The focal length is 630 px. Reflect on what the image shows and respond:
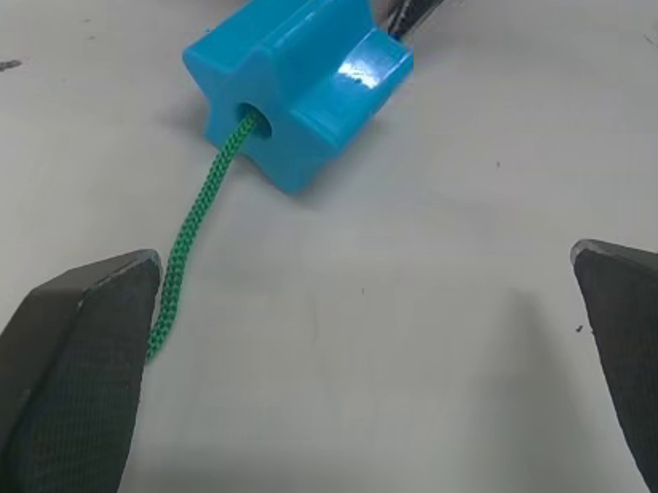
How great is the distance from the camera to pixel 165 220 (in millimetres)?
110

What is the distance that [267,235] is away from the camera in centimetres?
11.4

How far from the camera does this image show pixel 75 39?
5.01 inches

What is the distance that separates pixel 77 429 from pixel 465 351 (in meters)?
0.065

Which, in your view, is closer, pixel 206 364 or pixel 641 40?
pixel 206 364

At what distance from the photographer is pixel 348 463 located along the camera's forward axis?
9.9cm

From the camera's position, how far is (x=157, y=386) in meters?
0.098

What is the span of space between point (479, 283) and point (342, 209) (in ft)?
0.093

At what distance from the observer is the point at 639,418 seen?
8.4 cm

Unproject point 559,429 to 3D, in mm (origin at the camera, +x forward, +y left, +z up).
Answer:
(103, -37, -29)

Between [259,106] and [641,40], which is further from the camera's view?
[641,40]

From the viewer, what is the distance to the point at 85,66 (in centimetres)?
12.5

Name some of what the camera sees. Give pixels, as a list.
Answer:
- lace (178, 260)

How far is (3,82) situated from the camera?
120mm

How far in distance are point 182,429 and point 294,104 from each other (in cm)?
5.4

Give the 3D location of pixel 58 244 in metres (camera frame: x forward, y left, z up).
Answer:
(0.103, 0.045, 0.000)
